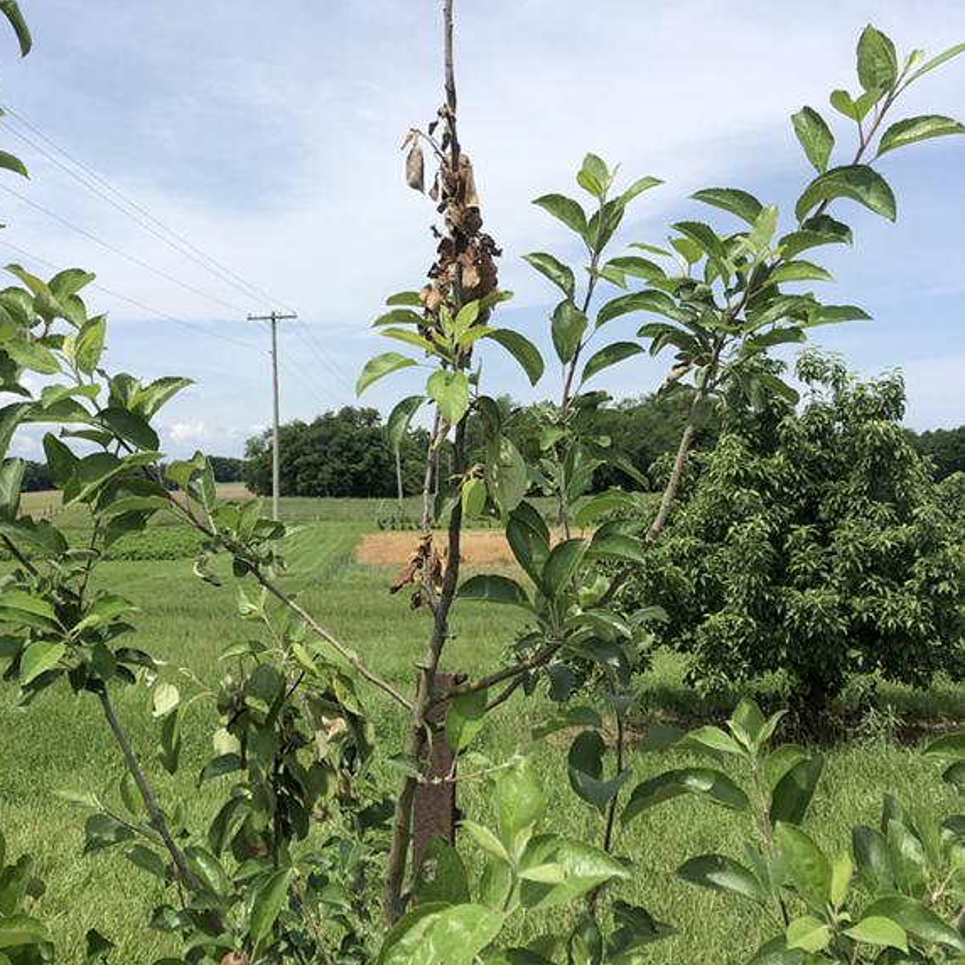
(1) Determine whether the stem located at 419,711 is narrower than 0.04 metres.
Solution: Yes
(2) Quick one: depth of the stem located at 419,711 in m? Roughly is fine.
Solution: 1.6 metres
